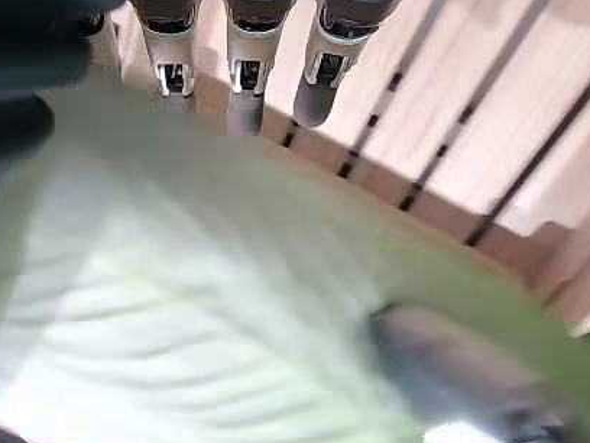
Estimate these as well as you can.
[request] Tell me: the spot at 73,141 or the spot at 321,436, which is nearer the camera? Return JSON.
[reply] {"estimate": "spot at 73,141"}
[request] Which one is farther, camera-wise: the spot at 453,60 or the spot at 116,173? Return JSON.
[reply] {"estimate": "spot at 453,60"}
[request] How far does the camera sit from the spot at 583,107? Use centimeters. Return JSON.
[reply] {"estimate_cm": 48}
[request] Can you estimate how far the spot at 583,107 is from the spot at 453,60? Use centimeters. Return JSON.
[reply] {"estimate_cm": 13}
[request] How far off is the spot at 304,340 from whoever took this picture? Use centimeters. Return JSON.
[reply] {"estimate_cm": 11}
